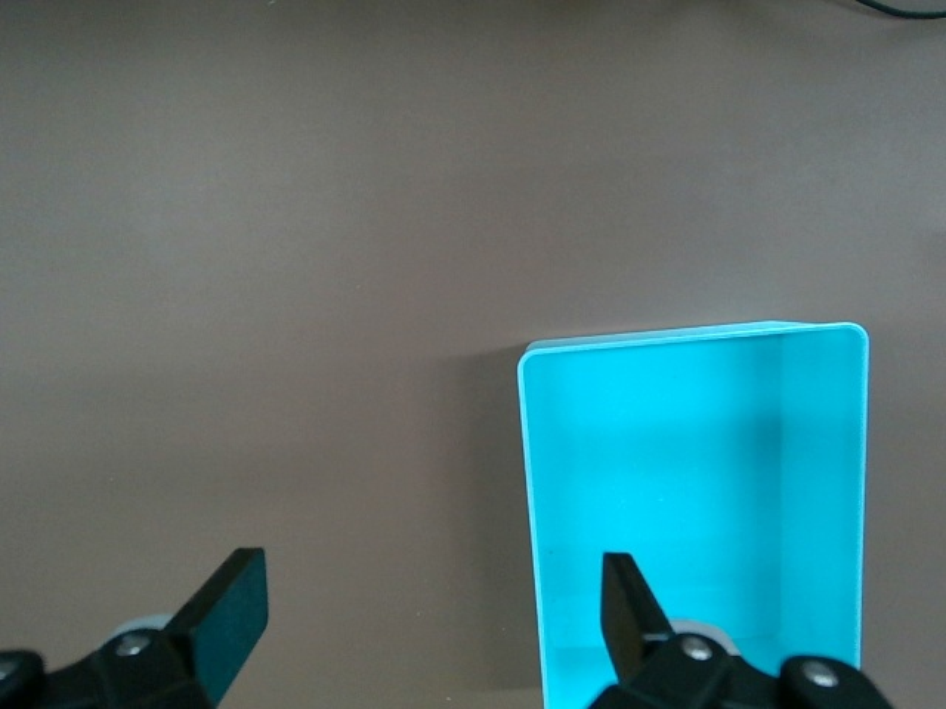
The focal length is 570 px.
Measured from the fingertips, the turquoise bin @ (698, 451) is 39.9 cm away.
